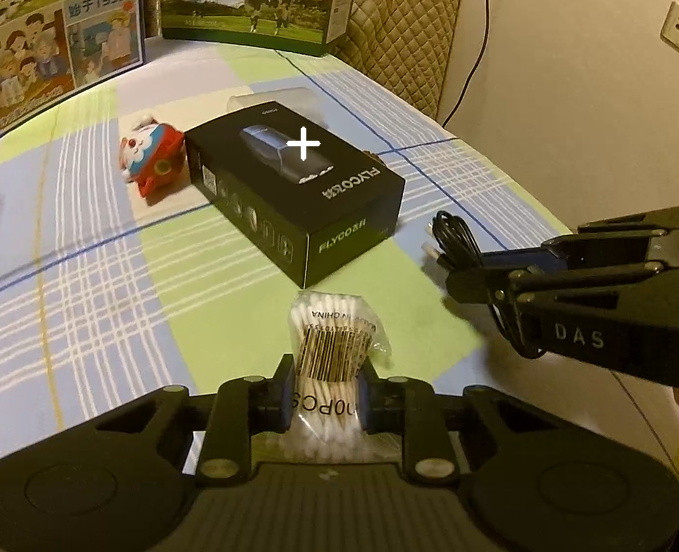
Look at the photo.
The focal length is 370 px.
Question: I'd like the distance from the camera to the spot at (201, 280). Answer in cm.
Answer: about 19.8 cm

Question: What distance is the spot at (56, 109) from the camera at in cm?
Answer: about 29.6 cm

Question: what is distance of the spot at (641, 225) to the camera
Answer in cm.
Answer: about 13.6 cm

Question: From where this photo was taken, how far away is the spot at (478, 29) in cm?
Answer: about 68.6 cm

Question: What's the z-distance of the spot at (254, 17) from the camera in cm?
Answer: about 40.5 cm

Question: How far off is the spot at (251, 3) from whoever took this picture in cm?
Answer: about 38.9 cm

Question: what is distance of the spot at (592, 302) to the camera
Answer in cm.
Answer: about 10.2 cm

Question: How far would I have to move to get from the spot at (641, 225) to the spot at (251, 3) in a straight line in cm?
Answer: about 50.6 cm

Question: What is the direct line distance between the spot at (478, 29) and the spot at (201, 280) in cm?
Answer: about 86.8 cm

